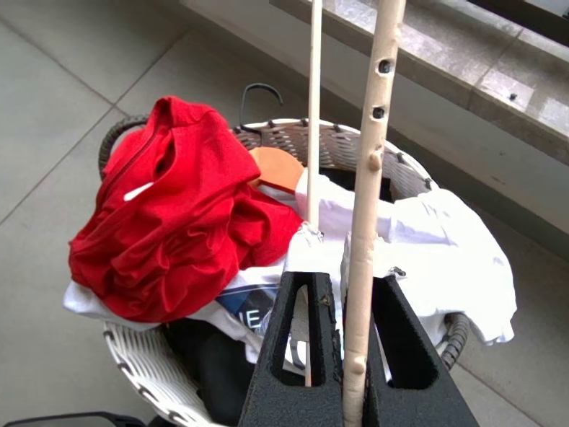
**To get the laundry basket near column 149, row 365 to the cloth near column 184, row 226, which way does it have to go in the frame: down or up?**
Up.

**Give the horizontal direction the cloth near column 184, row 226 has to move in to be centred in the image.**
Right.

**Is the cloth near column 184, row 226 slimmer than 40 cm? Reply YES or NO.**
YES.

